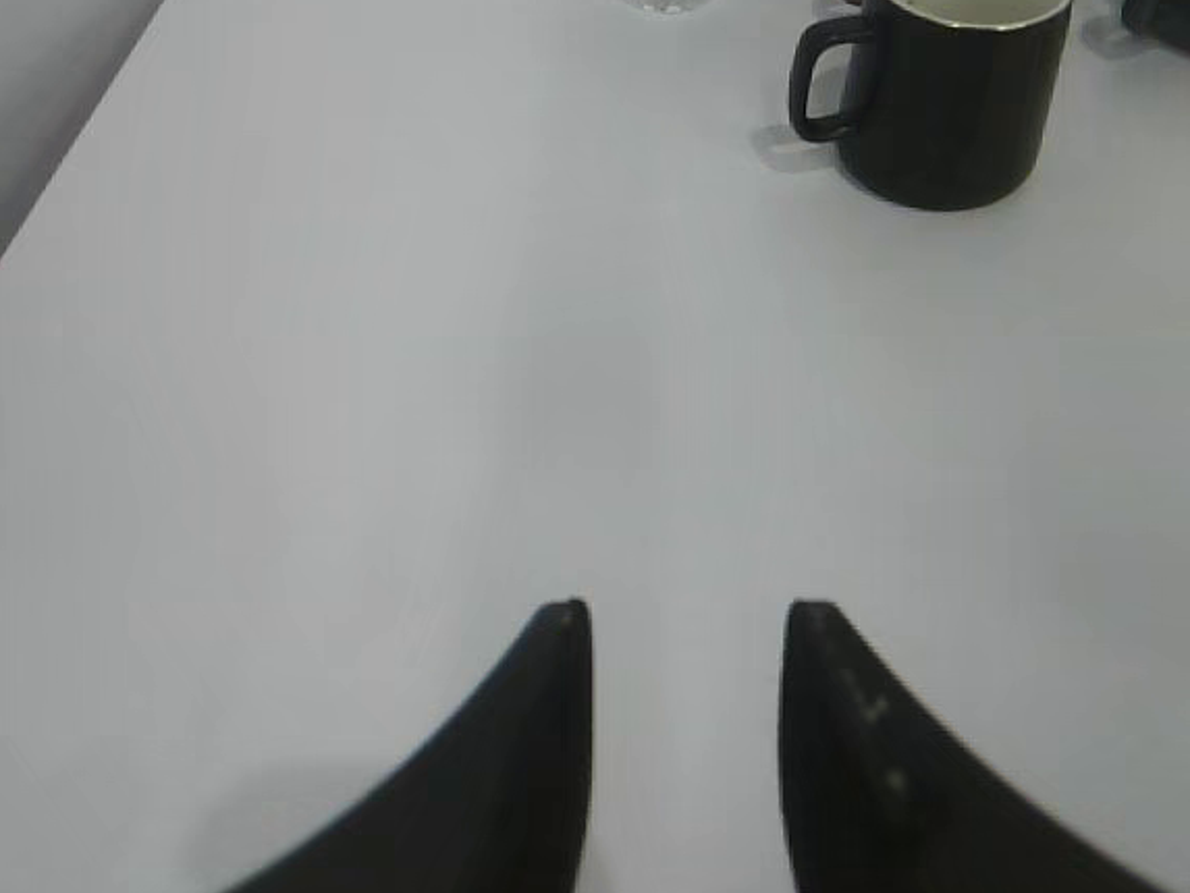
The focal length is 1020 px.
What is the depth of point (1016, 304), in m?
0.408
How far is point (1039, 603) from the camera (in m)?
0.318
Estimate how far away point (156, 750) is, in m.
0.291
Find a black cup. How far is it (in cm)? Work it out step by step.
Position in the image: (958, 36)
Opposite edges: (804, 35), (1052, 93)
Apparent size = √((1052 − 804)² + (93 − 35)²) = 255 px
Actual size ≈ 10.5 cm
Distance from the camera = focal length × actual size ÷ apparent size = 1020 × 10.5 ÷ 255 = 42.0 cm
